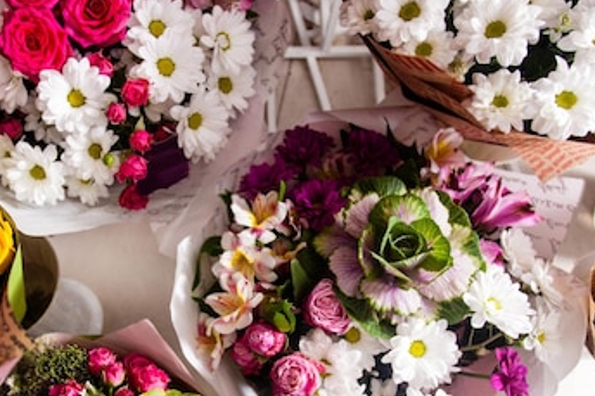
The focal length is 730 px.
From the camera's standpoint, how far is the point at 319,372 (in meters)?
0.69

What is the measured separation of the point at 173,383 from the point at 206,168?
10.4 inches

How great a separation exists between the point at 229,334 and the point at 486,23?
0.39 m

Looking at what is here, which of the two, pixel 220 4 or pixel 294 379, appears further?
pixel 220 4

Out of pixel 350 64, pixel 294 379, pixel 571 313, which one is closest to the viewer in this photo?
pixel 294 379

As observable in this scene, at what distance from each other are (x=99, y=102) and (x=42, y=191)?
12 centimetres

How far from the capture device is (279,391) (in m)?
0.69

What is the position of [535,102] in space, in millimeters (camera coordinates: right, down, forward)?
(218, -87, 712)

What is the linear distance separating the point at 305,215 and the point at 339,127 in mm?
152

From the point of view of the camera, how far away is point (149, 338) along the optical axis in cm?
72

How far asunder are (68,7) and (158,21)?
0.32 ft

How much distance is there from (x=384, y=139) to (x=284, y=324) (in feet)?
0.85

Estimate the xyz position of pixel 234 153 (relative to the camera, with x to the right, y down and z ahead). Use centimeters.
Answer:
(-8, -5, 88)

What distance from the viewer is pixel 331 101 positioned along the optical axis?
1228 millimetres

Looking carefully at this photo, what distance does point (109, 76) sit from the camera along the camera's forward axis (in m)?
0.78

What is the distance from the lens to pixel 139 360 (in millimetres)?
728

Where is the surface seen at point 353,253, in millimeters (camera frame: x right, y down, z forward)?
(52, 52, 688)

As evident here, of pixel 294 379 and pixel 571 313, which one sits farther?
pixel 571 313

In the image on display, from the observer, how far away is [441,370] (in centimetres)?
69

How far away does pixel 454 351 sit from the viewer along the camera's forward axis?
70cm

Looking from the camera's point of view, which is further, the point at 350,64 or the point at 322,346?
the point at 350,64

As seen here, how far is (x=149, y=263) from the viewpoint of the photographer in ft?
3.58

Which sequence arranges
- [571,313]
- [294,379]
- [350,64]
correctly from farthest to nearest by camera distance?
[350,64] > [571,313] > [294,379]
